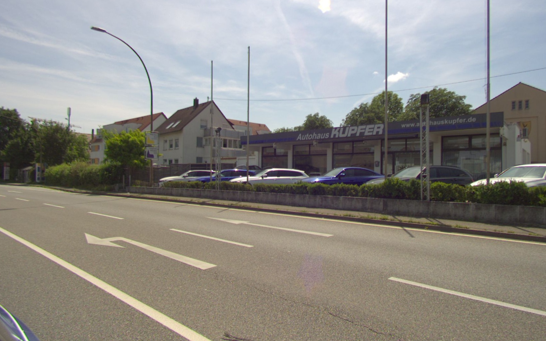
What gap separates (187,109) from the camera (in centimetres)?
5431

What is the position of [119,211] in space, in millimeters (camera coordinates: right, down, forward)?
(-5780, 1500, 12670)

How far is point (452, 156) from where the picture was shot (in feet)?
77.2

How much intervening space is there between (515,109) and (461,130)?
3553 centimetres

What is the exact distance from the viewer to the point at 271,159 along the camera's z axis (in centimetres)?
3266

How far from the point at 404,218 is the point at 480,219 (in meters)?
1.83

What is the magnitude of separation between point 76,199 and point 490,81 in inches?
844

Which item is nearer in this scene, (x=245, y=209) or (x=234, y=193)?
(x=245, y=209)

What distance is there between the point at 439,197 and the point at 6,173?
2933 inches

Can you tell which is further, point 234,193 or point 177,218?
point 234,193

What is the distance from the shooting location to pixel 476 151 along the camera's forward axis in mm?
22518

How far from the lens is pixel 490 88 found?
28.9 feet

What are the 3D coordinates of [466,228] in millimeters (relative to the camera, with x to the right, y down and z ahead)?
(4377, 1287, 7381)

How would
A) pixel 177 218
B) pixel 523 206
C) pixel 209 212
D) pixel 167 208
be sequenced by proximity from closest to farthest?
pixel 523 206 → pixel 177 218 → pixel 209 212 → pixel 167 208

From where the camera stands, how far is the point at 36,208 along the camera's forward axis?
49.1 feet

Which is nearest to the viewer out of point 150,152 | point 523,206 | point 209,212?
point 523,206

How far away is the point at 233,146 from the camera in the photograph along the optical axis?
5220cm

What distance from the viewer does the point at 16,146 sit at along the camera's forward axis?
57721 mm

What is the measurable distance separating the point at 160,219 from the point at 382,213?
22.8 ft

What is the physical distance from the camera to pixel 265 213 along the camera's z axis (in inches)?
457

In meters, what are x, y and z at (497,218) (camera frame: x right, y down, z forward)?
(5.57, 1.17, 8.08)

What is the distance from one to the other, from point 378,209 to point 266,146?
19.5 meters
